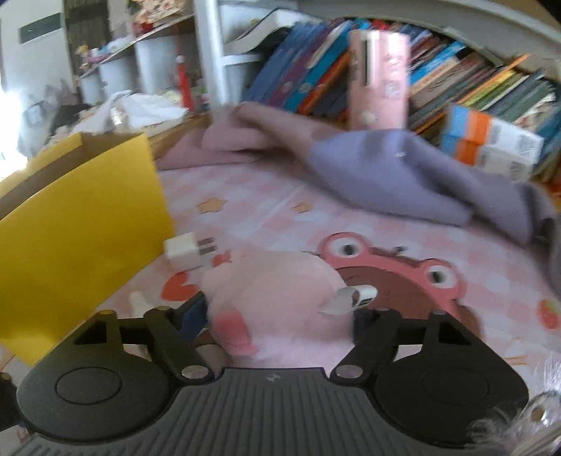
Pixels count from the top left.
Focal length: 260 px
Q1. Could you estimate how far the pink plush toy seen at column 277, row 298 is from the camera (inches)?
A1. Around 3.6 inches.

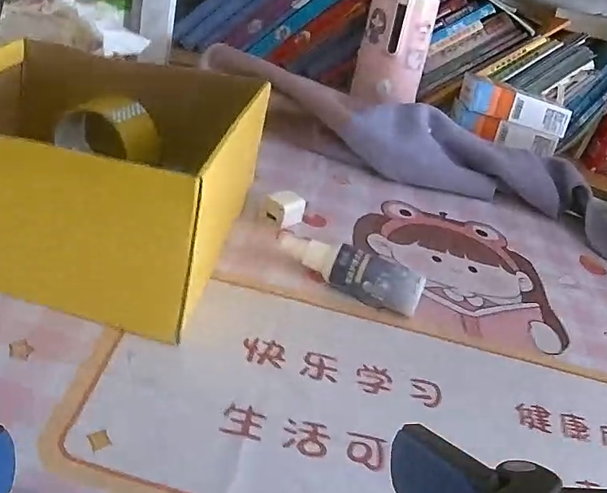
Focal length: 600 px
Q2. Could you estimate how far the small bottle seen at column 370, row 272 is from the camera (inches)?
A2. Around 17.7 inches.

